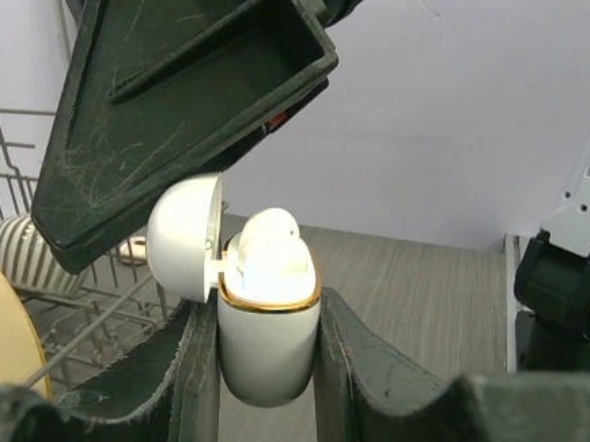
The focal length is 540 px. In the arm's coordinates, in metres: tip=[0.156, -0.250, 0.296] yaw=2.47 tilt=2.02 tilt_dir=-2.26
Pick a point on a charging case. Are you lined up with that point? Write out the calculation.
Charging case: pixel (265, 276)
Spot straight below the gripper: (268, 296)
Offset right in the picture: about 0.001 m
Offset up in the picture: about -0.032 m, after correcting for the viewing angle (in raw pixels, the point is above the landing spot)
Picture right, in the arm's axes = (cos(yaw), sin(yaw)) = (cos(2.47), sin(2.47)) = (-0.783, 0.622)
Picture up, in the arm's axes = (-sin(yaw), cos(yaw)) = (-0.622, -0.783)
Move = offset right * picture right + offset up * picture up = 0.001 * (-0.783, 0.622) + (-0.032) * (-0.622, -0.783) = (0.019, 0.026) m
Goal = tip + move = (0.156, -0.250) + (0.019, 0.026) = (0.175, -0.224) m
Distance to move = sqrt(0.019^2 + 0.026^2) = 0.032 m
Lined up (within 0.02 m)? 0.032 >= 0.02, so no
